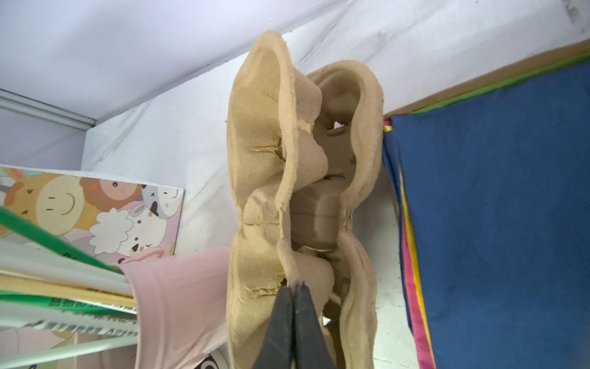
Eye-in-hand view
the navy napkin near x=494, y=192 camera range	104 millimeters
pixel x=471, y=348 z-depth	99 millimeters
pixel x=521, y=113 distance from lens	103 millimeters
